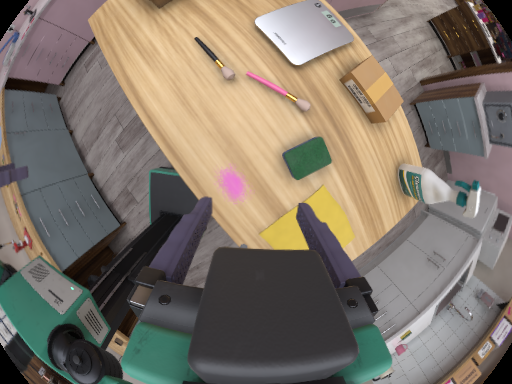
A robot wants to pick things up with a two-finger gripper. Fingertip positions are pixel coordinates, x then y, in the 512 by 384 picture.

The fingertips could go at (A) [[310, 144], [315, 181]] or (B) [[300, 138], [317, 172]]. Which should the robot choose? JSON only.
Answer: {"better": "B", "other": "finger_hits_object"}

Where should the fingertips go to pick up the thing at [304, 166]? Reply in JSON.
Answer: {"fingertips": [[297, 139], [313, 174]]}

